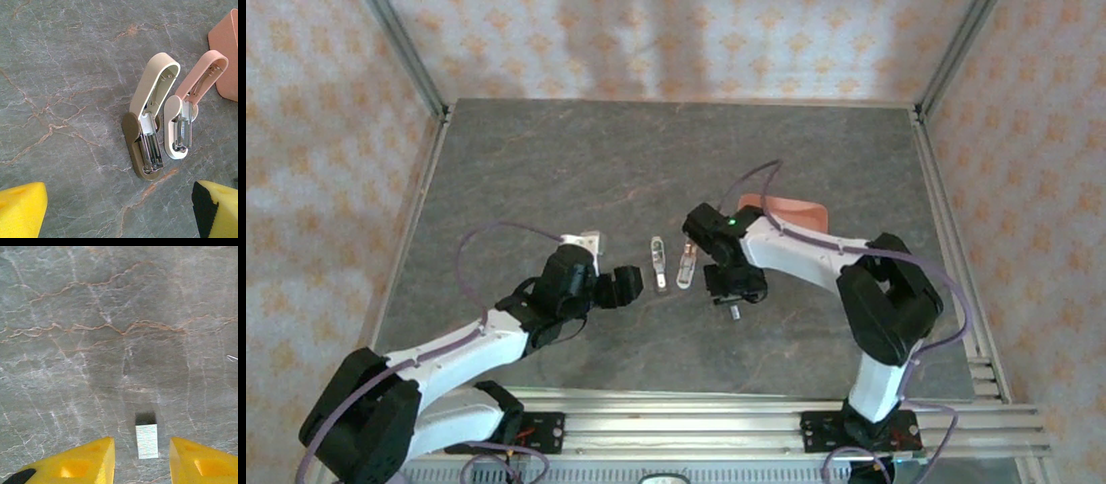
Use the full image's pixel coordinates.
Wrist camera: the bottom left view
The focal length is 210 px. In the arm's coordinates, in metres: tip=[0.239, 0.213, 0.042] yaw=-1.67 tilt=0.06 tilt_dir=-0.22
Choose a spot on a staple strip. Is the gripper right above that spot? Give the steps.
Staple strip: pixel (146, 440)
Spot straight below the gripper: (142, 411)
Gap right in the image ≈ 0.002 m
Gap up in the image ≈ -0.019 m
Image right, in the arm's axes = (cos(yaw), sin(yaw)) = (cos(-1.67), sin(-1.67)) = (-0.099, -0.995)
Image up, in the arm's axes = (-sin(yaw), cos(yaw)) = (0.995, -0.099)
Move = gap right * image right + gap up * image up = 0.002 * (-0.099, -0.995) + (-0.019) * (0.995, -0.099) = (-0.019, 0.000) m
Goal = tip + move = (0.239, 0.213) + (-0.019, 0.000) = (0.220, 0.213) m
Length of the move = sqrt((-0.019)^2 + 0.000^2) = 0.019 m
Lined up (within 0.02 m)? 0.019 < 0.02, so yes
